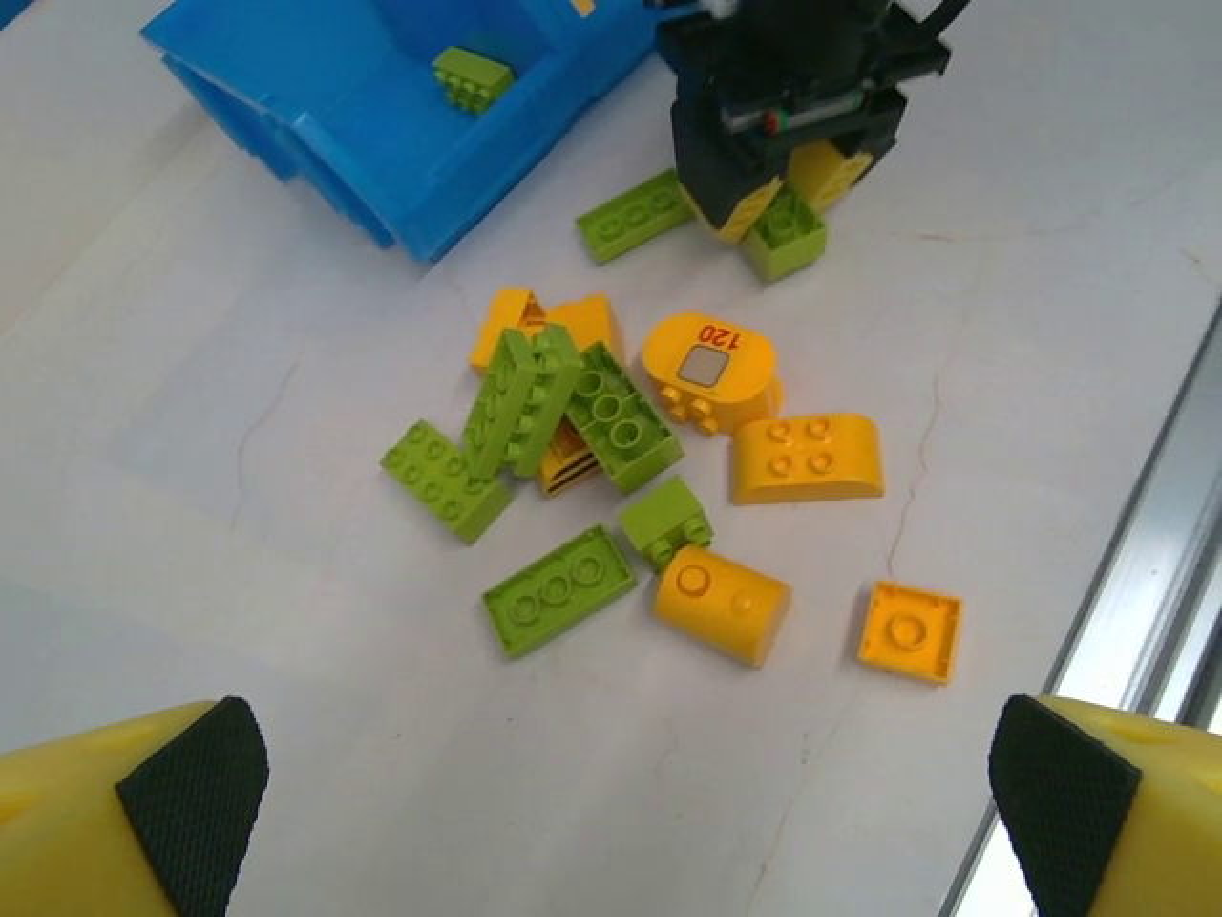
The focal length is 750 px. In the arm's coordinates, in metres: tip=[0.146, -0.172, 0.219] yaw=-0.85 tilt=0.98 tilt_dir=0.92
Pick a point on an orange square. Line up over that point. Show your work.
Orange square: at (909, 635)
Going straight down, the gripper lands at: (788, 824)
Offset right in the image: about 0.052 m
Offset up in the image: about 0.062 m
Image right, in the arm's axes = (cos(yaw), sin(yaw)) = (cos(-0.85), sin(-0.85)) = (0.660, -0.751)
Image up, in the arm's axes = (-sin(yaw), cos(yaw)) = (0.751, 0.660)
Move = offset right * image right + offset up * image up = 0.052 * (0.660, -0.751) + 0.062 * (0.751, 0.660) = (0.081, 0.002) m
Goal = tip + move = (0.146, -0.172) + (0.081, 0.002) = (0.227, -0.170) m
Length of the move = sqrt(0.081^2 + 0.002^2) = 0.081 m
Already lined up (within 0.02 m)? 0.081 >= 0.02, so no
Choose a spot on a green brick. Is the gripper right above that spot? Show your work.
Green brick: at (617, 421)
Going straight down, the gripper lands at: (788, 824)
Offset right in the image: about -0.050 m
Offset up in the image: about 0.153 m
Image right, in the arm's axes = (cos(yaw), sin(yaw)) = (cos(-0.85), sin(-0.85)) = (0.660, -0.751)
Image up, in the arm's axes = (-sin(yaw), cos(yaw)) = (0.751, 0.660)
Move = offset right * image right + offset up * image up = -0.050 * (0.660, -0.751) + 0.153 * (0.751, 0.660) = (0.082, 0.139) m
Goal = tip + move = (0.146, -0.172) + (0.082, 0.139) = (0.228, -0.033) m
Length of the move = sqrt(0.082^2 + 0.139^2) = 0.161 m
Lined up (within 0.02 m)? 0.161 >= 0.02, so no
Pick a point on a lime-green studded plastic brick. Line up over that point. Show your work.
Lime-green studded plastic brick: at (575, 581)
Going straight down, the gripper lands at: (788, 824)
Offset right in the image: about -0.080 m
Offset up in the image: about 0.097 m
Image right, in the arm's axes = (cos(yaw), sin(yaw)) = (cos(-0.85), sin(-0.85)) = (0.660, -0.751)
Image up, in the arm's axes = (-sin(yaw), cos(yaw)) = (0.751, 0.660)
Move = offset right * image right + offset up * image up = -0.080 * (0.660, -0.751) + 0.097 * (0.751, 0.660) = (0.020, 0.124) m
Goal = tip + move = (0.146, -0.172) + (0.020, 0.124) = (0.166, -0.048) m
Length of the move = sqrt(0.020^2 + 0.124^2) = 0.126 m
Already lined up (within 0.02 m)? 0.126 >= 0.02, so no
